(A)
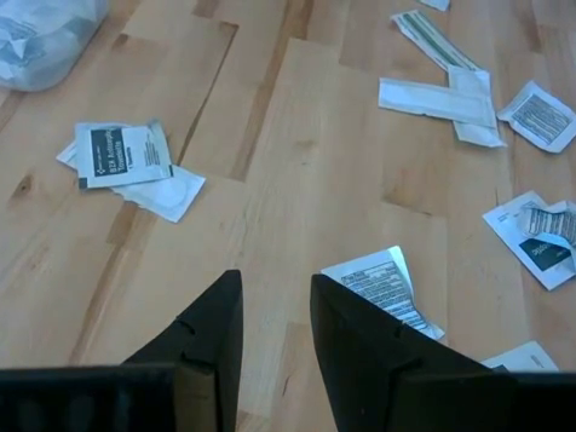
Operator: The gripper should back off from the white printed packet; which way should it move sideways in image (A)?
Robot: left
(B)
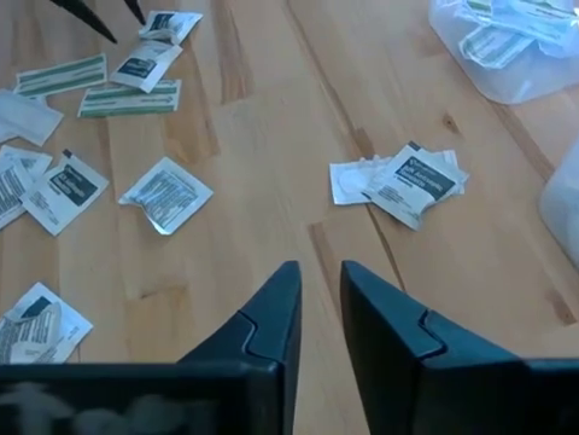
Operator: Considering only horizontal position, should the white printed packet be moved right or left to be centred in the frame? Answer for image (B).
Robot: right
